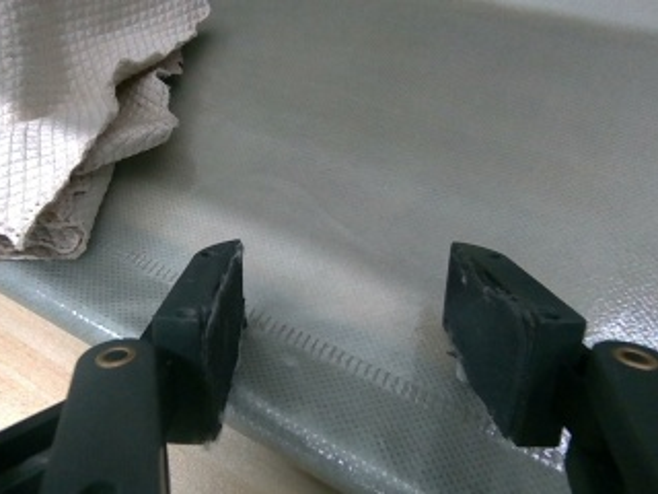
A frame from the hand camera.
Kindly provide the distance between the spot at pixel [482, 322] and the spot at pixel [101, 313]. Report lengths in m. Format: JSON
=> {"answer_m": 0.08}
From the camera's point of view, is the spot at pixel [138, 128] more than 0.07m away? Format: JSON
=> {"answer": true}
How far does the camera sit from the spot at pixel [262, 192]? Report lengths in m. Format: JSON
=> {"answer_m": 0.13}
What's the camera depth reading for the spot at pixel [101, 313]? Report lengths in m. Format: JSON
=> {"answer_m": 0.10}
